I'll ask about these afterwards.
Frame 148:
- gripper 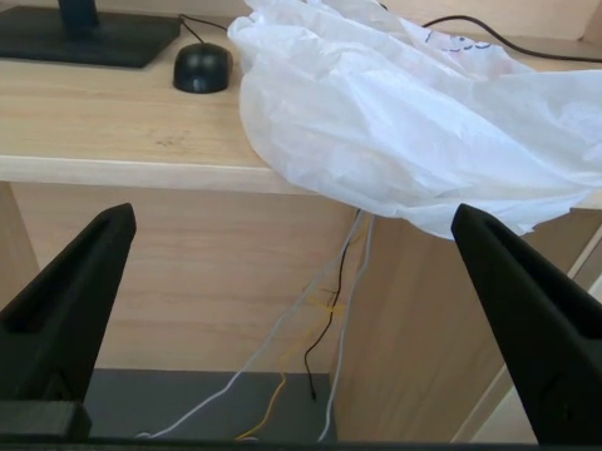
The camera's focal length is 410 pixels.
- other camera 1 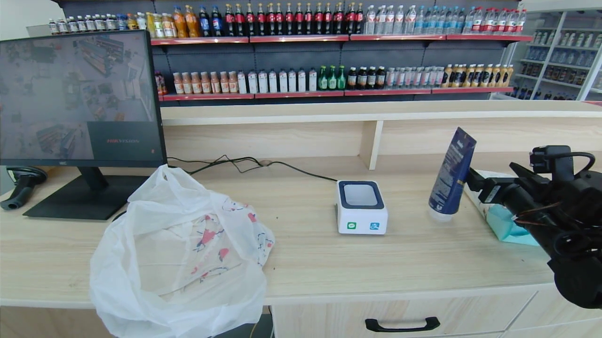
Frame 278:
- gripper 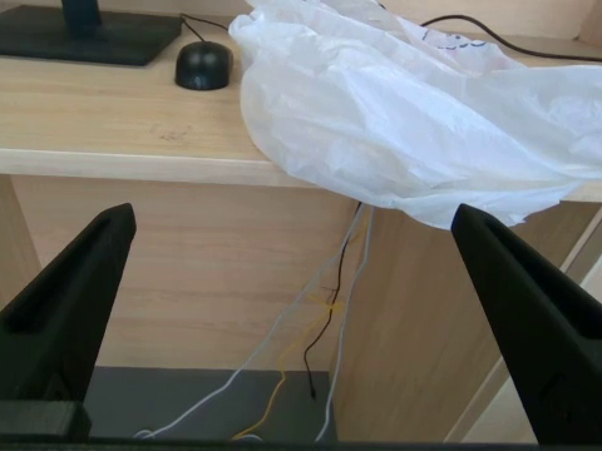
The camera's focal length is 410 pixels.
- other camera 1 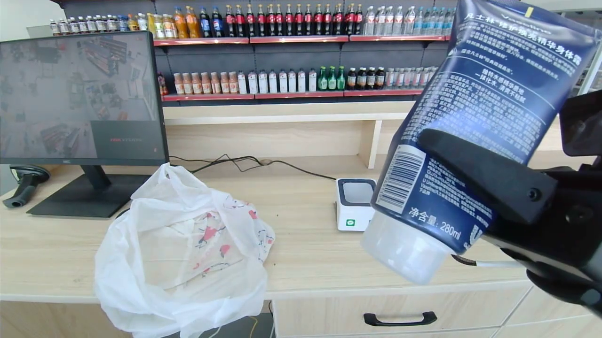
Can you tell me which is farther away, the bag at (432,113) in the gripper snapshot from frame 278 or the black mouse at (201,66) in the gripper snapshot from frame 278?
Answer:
the black mouse
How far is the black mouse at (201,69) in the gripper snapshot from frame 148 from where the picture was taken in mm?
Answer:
~352 millimetres
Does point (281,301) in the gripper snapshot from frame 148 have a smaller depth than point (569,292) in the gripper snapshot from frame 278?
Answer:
no
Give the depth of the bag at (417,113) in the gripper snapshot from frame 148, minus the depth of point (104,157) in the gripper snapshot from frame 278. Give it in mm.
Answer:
-44 millimetres
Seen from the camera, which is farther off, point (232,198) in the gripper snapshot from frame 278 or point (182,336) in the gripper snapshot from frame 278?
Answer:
point (182,336) in the gripper snapshot from frame 278
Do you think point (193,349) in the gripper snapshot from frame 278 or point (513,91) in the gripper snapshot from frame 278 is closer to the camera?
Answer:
point (513,91) in the gripper snapshot from frame 278
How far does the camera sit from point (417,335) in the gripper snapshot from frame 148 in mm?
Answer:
~623 millimetres
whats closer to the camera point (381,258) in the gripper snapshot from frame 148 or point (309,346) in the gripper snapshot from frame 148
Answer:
point (381,258) in the gripper snapshot from frame 148
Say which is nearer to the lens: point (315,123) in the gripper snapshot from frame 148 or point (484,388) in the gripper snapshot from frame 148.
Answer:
point (315,123) in the gripper snapshot from frame 148
